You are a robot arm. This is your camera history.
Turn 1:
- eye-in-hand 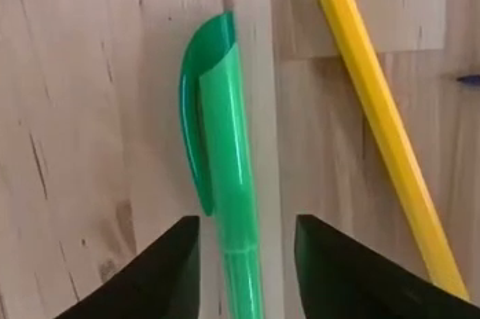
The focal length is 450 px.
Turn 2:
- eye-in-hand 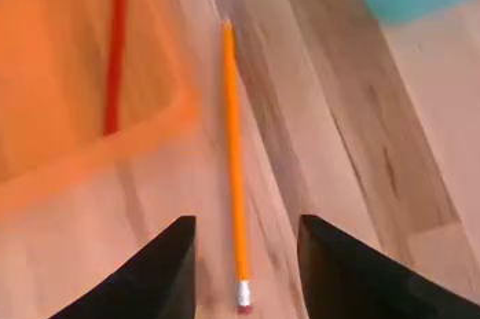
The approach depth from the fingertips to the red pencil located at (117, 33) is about nine inches.
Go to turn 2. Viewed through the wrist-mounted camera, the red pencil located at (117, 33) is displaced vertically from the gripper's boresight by one inch up.
